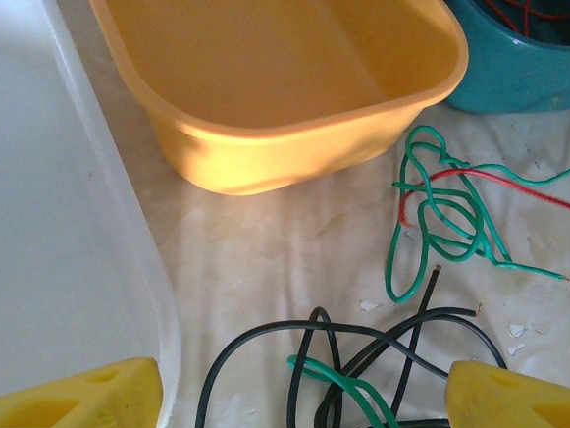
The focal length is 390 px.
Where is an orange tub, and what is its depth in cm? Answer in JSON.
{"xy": [264, 95], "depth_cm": 22.9}
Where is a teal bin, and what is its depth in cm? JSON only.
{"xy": [539, 73], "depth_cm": 22.2}
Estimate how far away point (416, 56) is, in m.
0.21
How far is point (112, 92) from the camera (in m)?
0.21
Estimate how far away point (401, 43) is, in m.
0.22
